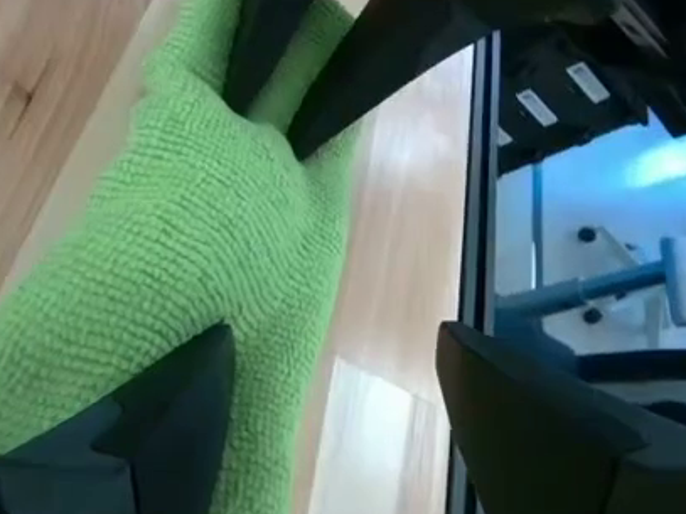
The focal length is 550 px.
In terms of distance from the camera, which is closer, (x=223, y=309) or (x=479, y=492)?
(x=479, y=492)

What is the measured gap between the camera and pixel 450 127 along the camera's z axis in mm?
249

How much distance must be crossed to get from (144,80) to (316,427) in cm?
10.4

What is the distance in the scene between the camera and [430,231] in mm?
216

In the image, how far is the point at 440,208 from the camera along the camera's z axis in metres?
0.226

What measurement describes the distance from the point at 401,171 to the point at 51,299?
147 millimetres

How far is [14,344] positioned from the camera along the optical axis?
8.9 centimetres

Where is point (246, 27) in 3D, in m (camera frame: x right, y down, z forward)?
(-0.025, -0.060, 0.140)

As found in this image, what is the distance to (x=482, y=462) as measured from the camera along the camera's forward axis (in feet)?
0.294

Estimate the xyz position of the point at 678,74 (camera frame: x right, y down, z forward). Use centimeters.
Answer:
(9.3, -5.1, 16.3)

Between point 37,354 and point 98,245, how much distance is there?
0.90 inches

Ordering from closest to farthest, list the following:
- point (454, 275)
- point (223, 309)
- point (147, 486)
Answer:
point (147, 486) < point (223, 309) < point (454, 275)

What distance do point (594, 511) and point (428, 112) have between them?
0.650 ft

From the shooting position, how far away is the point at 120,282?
98mm

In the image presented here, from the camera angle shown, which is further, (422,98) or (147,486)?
(422,98)

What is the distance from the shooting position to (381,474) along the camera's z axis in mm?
163

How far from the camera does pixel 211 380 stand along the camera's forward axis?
0.280ft

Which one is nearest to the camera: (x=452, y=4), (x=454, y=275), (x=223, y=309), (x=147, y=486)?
(x=147, y=486)

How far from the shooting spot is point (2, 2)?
117 millimetres

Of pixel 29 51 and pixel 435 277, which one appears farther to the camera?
pixel 435 277

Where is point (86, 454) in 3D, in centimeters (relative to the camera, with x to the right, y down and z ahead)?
(-2.7, 2.1, 5.5)

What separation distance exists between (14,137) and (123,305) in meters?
0.049

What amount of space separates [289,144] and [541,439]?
107mm
